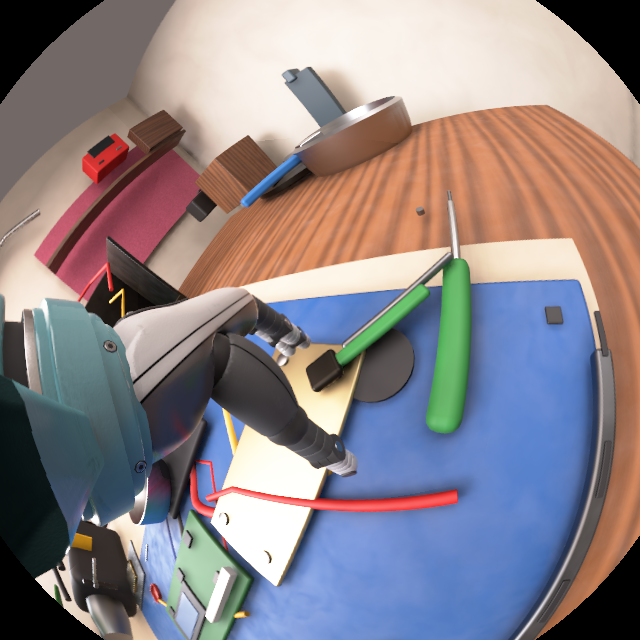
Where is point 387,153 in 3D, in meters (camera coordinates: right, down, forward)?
(0.188, -0.463, 0.513)

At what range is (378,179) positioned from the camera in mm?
444

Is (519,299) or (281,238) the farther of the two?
(281,238)

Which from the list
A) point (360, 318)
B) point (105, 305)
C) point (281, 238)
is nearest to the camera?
point (360, 318)

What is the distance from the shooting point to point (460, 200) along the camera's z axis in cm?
27.0

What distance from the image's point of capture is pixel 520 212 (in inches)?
7.75

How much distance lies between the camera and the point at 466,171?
294 millimetres

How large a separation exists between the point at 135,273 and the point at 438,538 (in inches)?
38.99

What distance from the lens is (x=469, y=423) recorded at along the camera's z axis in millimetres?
126

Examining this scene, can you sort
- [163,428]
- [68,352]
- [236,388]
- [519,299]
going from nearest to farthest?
[68,352]
[163,428]
[236,388]
[519,299]

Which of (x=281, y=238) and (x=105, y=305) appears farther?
(x=105, y=305)

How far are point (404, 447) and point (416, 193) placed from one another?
382 mm

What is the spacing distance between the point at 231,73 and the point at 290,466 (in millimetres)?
2109

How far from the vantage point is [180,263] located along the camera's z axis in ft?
5.651

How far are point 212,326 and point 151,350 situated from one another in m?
0.030

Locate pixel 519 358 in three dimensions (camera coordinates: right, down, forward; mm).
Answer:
(145, 28, 124)

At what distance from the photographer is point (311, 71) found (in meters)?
0.721

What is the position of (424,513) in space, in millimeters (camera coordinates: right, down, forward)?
(70, 130, 107)

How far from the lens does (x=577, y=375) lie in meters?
0.086

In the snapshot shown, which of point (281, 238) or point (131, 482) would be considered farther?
point (281, 238)

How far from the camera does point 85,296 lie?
3.428ft

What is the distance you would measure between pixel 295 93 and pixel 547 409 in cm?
155.8

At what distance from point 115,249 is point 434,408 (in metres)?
0.876
